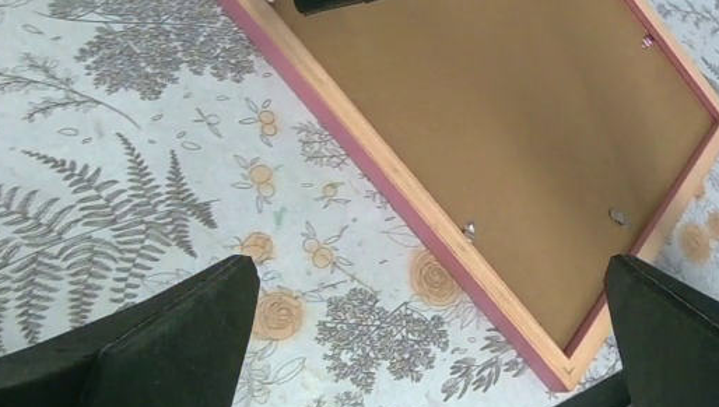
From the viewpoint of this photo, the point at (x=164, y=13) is 36.8 centimetres away.
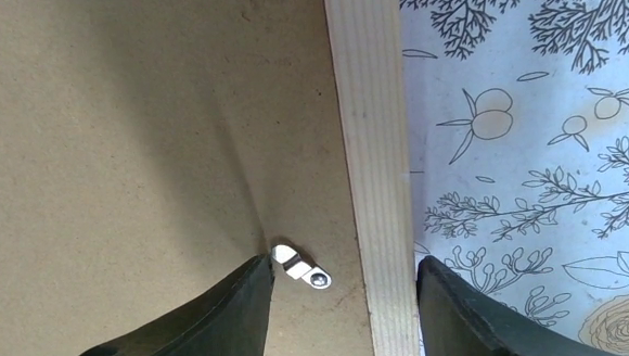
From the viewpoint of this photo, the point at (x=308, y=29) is 11.6 centimetres away.
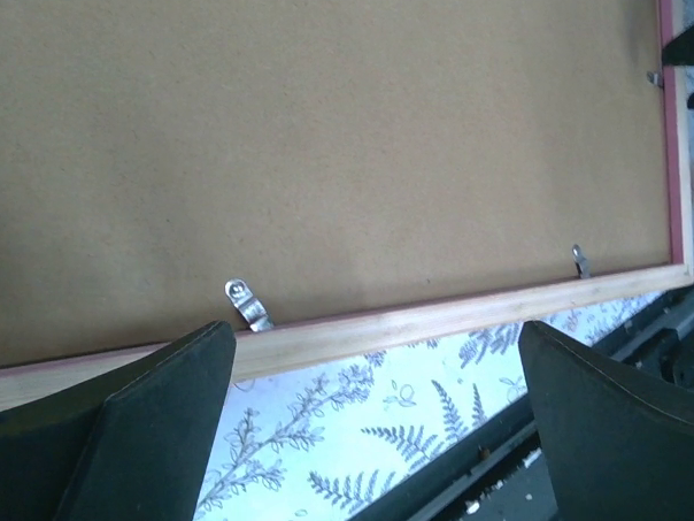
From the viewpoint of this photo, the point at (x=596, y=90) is 30.5 centimetres away.
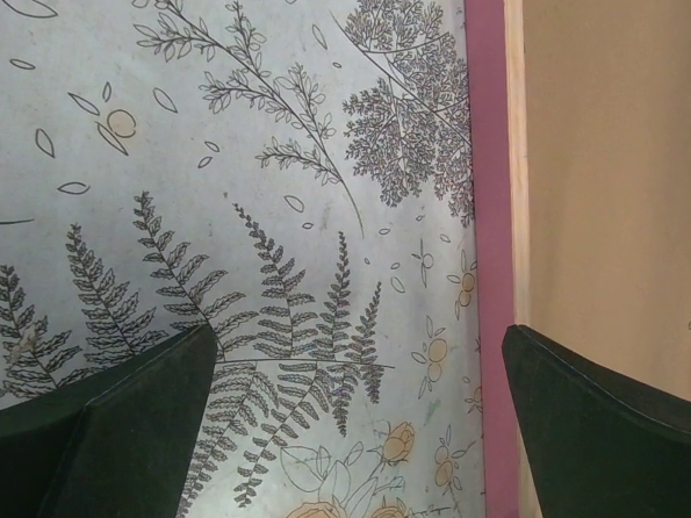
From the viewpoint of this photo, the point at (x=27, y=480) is 6.7 centimetres away.
